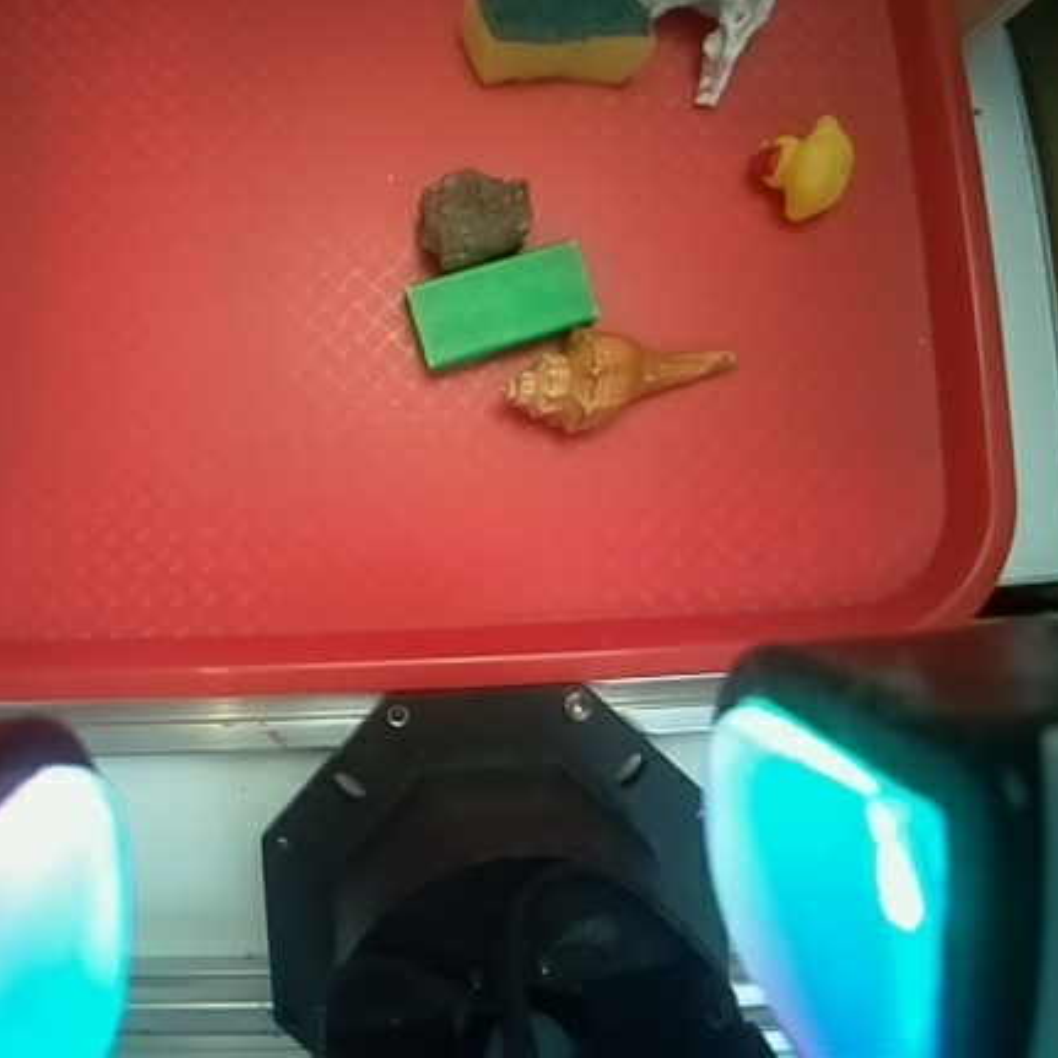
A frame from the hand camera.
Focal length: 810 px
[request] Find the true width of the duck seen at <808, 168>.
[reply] Roughly 3.0 centimetres
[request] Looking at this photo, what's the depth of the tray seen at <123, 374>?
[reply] Roughly 28.8 centimetres
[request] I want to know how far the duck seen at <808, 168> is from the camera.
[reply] Roughly 27.1 centimetres
